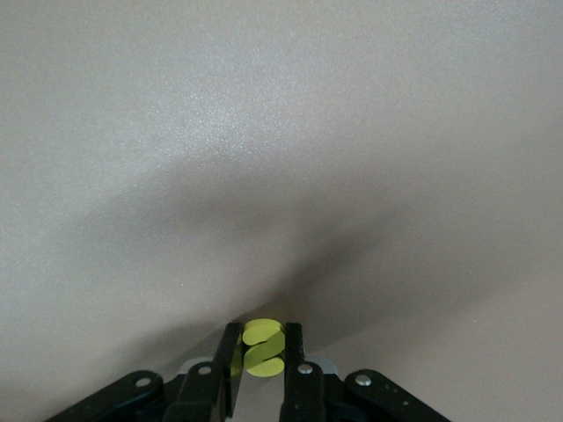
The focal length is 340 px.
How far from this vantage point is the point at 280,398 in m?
0.165

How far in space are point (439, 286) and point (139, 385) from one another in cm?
13.6

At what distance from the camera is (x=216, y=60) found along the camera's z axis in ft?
0.467

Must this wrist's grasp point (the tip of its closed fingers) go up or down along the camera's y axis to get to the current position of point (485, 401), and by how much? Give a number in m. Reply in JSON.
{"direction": "down", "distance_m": 0.036}

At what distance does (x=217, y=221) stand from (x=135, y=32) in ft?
0.278

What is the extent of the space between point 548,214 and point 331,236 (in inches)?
4.32

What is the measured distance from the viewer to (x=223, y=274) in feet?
0.507

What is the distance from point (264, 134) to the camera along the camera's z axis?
0.148m

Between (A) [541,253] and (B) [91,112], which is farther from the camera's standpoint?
(A) [541,253]

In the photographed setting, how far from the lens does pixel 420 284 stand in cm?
16.5

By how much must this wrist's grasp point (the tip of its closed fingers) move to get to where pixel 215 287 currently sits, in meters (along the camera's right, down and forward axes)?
(-0.021, -0.029, -0.009)

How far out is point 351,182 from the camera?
155 mm

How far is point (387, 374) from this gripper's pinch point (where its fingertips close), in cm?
6.4

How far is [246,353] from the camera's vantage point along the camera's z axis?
151mm

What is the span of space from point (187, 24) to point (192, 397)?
5.47 inches

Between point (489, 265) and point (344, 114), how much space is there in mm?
103

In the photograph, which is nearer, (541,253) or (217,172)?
(217,172)

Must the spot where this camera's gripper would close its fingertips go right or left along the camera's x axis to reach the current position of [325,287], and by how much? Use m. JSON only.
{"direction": "right", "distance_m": 0.029}

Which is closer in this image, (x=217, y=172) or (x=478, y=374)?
(x=217, y=172)

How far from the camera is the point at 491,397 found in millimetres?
177

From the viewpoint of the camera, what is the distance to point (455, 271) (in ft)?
0.543

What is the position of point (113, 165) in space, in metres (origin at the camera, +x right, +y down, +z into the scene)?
(-0.072, -0.021, 0.144)

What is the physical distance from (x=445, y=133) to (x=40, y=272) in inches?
7.51

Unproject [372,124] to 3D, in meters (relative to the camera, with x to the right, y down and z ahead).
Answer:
(0.040, -0.040, 0.152)

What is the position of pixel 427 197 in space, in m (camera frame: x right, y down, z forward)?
(0.067, -0.008, 0.159)
